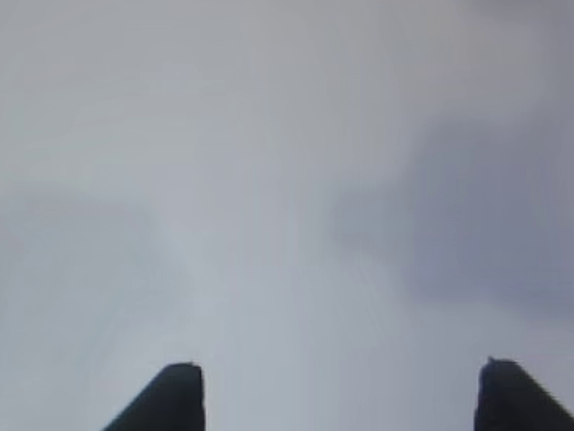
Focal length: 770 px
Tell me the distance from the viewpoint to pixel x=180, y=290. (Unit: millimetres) Approximately 277 millimetres.
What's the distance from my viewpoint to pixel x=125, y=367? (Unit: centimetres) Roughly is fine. Approximately 27 centimetres.
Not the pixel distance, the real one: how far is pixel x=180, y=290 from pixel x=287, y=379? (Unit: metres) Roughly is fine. Approximately 0.05 metres.
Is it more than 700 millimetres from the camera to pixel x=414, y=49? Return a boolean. False
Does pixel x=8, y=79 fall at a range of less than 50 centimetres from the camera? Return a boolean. True
